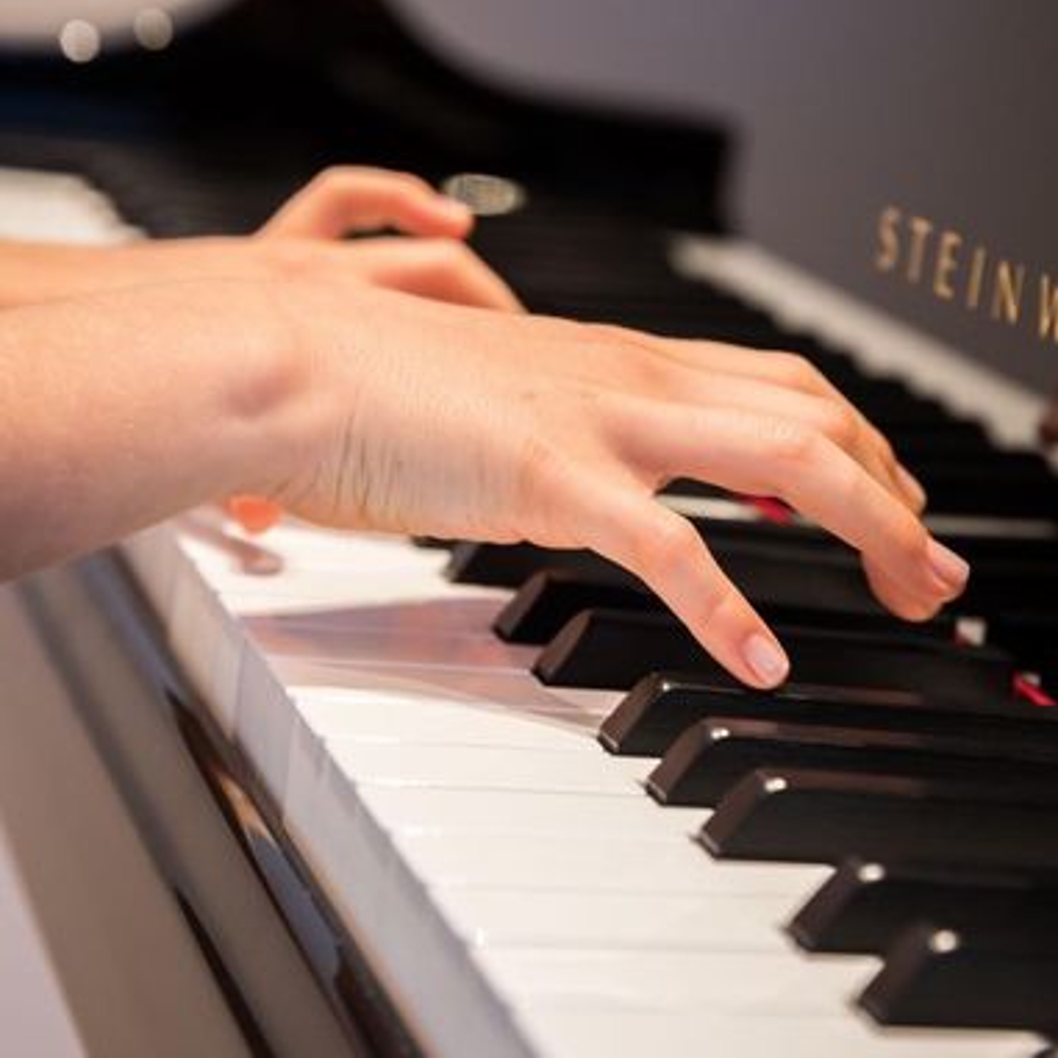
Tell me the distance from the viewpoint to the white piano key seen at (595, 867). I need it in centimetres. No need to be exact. 65
